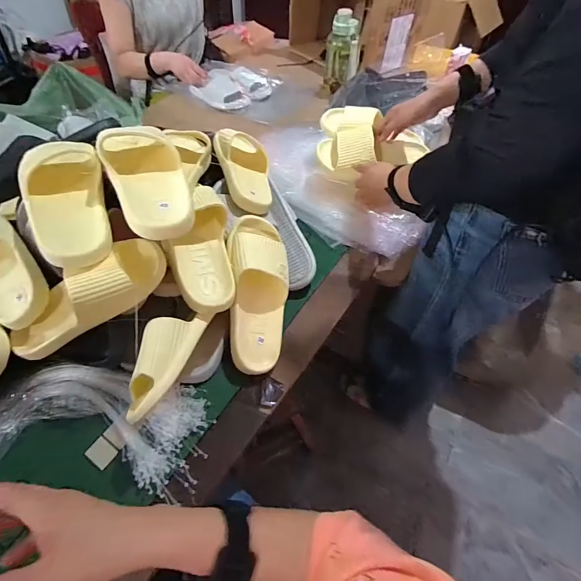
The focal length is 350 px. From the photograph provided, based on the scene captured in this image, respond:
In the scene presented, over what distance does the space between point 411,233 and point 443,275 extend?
17.3 cm

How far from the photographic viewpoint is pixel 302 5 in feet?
4.208

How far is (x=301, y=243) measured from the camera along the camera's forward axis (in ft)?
2.132

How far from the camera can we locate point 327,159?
0.758 meters

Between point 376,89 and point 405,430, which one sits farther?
point 405,430

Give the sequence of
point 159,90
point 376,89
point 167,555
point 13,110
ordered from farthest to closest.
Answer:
1. point 159,90
2. point 13,110
3. point 376,89
4. point 167,555

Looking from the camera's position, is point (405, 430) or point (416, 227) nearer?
point (416, 227)

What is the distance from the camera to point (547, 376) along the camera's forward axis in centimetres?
123.3

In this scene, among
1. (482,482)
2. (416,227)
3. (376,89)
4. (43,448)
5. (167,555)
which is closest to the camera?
(167,555)

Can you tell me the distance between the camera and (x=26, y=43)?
1.912m

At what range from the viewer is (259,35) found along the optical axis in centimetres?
236.6

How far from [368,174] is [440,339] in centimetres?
36.8

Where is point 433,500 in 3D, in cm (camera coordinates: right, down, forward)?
(42.7, 62.8, 107.5)

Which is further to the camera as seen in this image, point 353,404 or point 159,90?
point 159,90

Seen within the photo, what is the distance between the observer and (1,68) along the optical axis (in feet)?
6.239

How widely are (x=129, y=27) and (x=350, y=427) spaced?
160.7 cm

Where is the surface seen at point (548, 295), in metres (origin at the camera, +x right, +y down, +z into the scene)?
(0.661, 0.011, 0.922)

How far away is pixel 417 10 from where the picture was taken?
116.5cm

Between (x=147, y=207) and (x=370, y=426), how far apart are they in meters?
1.064

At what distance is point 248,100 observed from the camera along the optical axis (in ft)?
3.585

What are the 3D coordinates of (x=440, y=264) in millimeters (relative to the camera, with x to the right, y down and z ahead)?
(256, -45, 605)

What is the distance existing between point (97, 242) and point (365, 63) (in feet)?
3.731

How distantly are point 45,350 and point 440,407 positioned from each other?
45.23 inches
